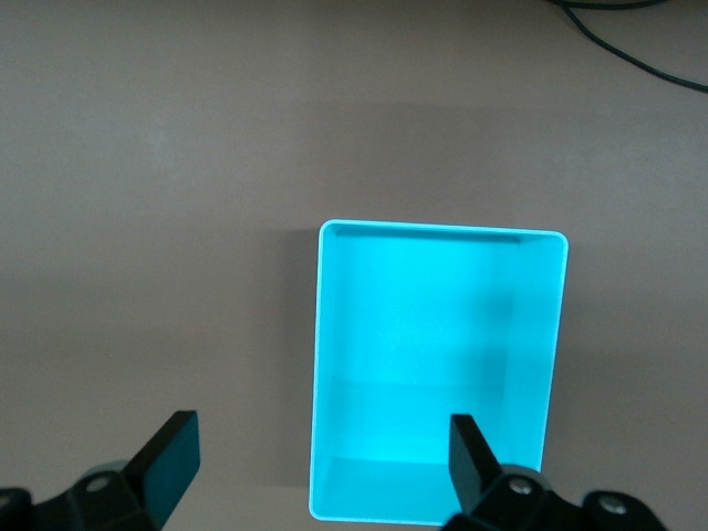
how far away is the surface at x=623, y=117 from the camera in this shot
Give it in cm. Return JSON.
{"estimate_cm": 48.8}
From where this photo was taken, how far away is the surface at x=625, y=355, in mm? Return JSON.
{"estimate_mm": 525}
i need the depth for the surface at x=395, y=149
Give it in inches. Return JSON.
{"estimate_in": 19.5}
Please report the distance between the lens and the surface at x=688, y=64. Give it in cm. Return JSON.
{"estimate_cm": 47.9}
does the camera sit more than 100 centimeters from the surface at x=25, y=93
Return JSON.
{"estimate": false}
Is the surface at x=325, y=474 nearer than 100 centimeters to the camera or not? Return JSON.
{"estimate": true}
